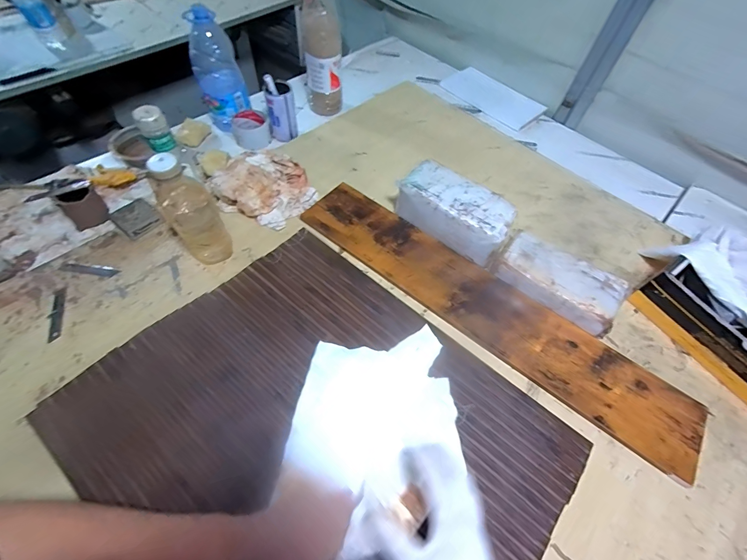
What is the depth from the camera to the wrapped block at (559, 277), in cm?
60.9
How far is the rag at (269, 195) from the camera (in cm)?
67.8
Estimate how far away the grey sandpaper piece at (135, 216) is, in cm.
64.3
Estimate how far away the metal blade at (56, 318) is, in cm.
54.6
